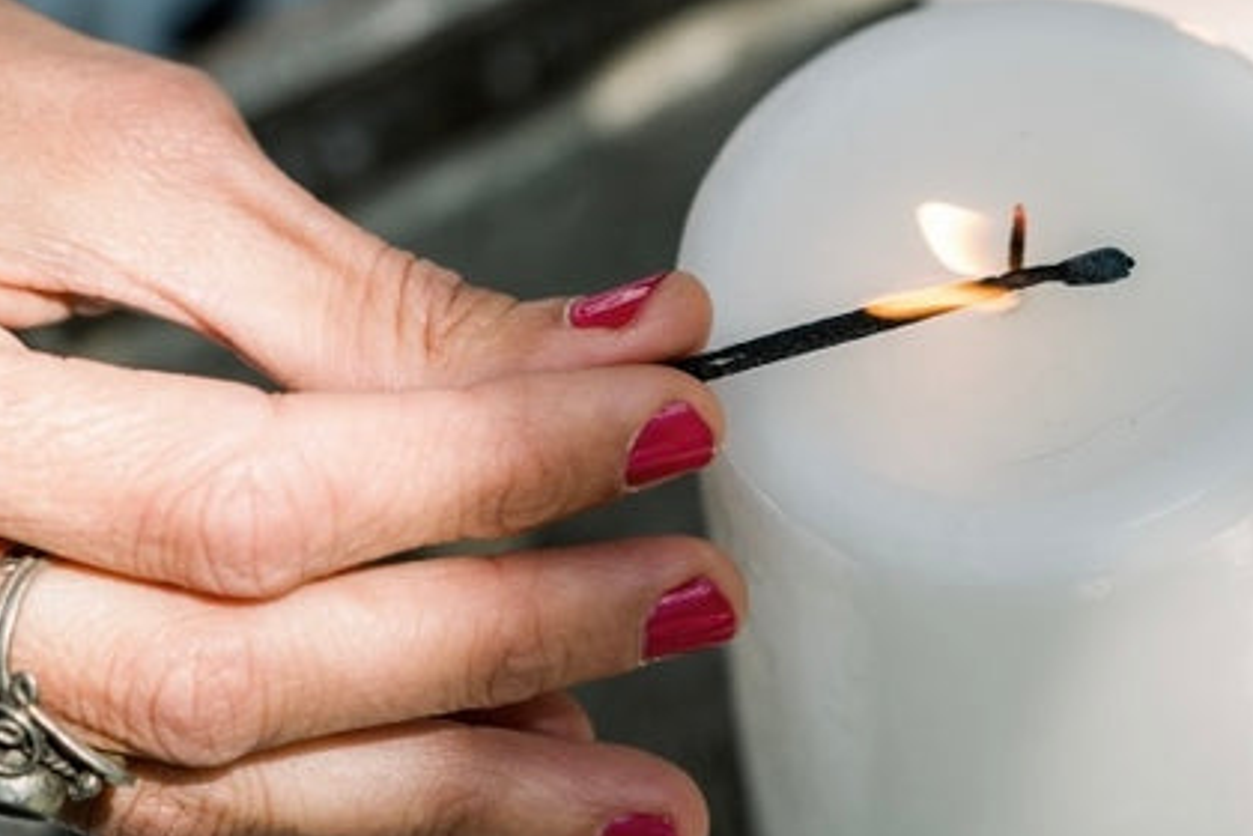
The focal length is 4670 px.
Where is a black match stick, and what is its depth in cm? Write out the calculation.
Pixel: (905, 312)
Endpoints: (672, 365), (1126, 258)
Span in pixels = sqrt((1126 - 672)^2 + (365 - 258)^2) = 466 px
True span ≈ 4.5 cm
Depth = focal length * true span / span in pixels = 4670 * 4.5 / 466 = 45.1 cm
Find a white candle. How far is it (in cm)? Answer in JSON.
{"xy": [1066, 619], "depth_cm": 44.4}
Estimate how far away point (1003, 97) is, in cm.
47.4
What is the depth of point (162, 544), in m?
0.46
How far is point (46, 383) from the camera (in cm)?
45.9
